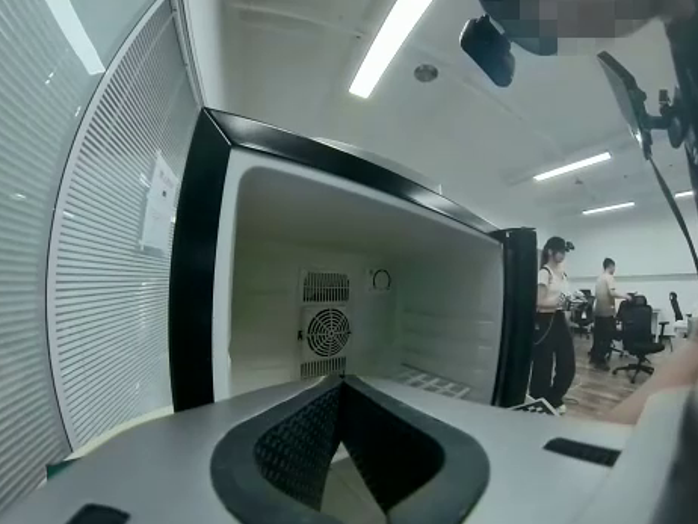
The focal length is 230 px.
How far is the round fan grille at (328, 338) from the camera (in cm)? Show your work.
Real size: about 8.4 cm
Opposite edges: (328, 308), (328, 357)
Size in the image = 357 - 308 = 49 px
Depth = focal length * real size / size in the image = 230 * 8.4 / 49 = 39.4 cm
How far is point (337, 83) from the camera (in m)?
2.257
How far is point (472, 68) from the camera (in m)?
1.825
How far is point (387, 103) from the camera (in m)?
2.509
